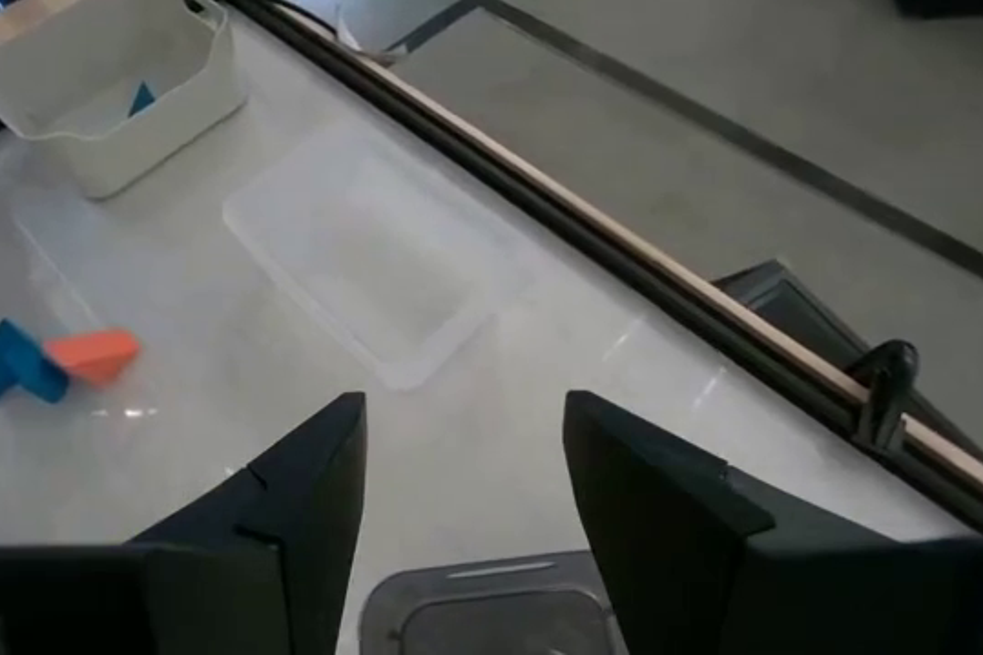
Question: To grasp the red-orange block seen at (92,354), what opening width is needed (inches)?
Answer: 1.4 inches

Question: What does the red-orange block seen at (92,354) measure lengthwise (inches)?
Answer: 2.1 inches

